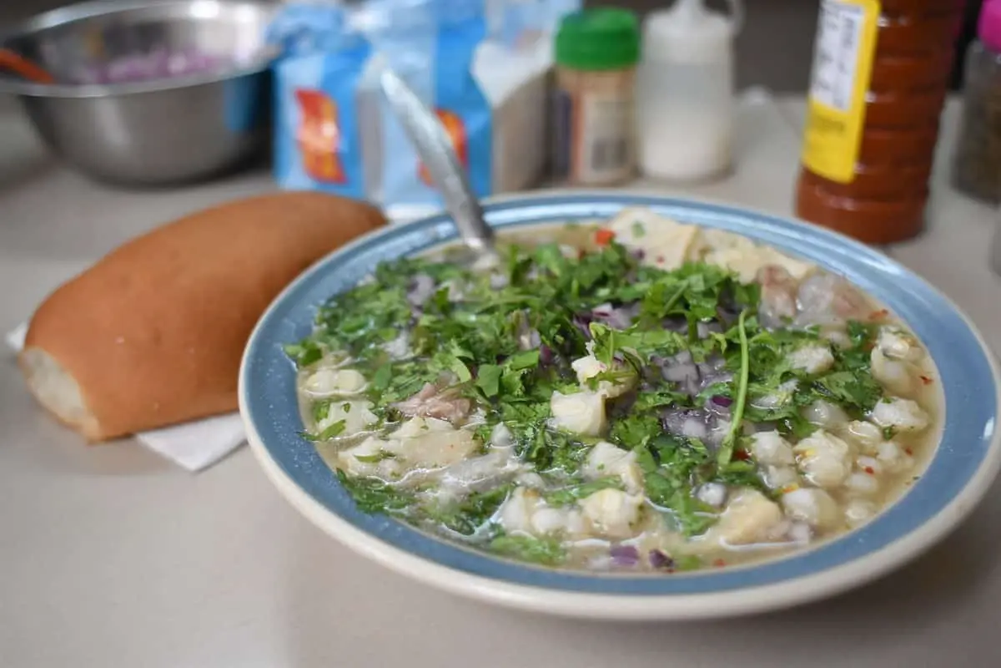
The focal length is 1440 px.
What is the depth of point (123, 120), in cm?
72.1
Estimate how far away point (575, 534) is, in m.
0.491
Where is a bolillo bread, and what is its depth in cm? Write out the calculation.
Position in the image: (175, 312)
Opposite edges: (43, 402), (355, 201)
Size in pixels = √((355 − 43)² + (402 − 201)²) = 371 px
Physical size ≈ 15.4 cm
Distance from the camera = focal length × physical size / size in pixels = 1440 × 15.4 / 371 = 59.8 cm
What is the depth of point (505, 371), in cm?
54.5
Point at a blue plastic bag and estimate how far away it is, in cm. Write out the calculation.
Position in the image: (319, 101)
Opposite edges: (312, 5), (322, 189)
Size in pixels = √((322 − 312)² + (189 − 5)²) = 184 px
Physical size ≈ 9.4 cm
Distance from the camera = focal length × physical size / size in pixels = 1440 × 9.4 / 184 = 73.6 cm
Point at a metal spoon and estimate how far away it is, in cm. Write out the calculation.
Position in the image: (440, 161)
Opposite edges: (387, 67), (490, 254)
Size in pixels = √((490 − 387)² + (254 − 67)²) = 213 px
Physical size ≈ 9.7 cm
Distance from the camera = focal length × physical size / size in pixels = 1440 × 9.7 / 213 = 65.6 cm
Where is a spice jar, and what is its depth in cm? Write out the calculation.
Position in the image: (596, 96)
Opposite edges: (592, 184), (599, 8)
Size in pixels = √((599 − 592)² + (184 − 8)²) = 176 px
Physical size ≈ 9.0 cm
Distance from the camera = focal length × physical size / size in pixels = 1440 × 9.0 / 176 = 73.6 cm
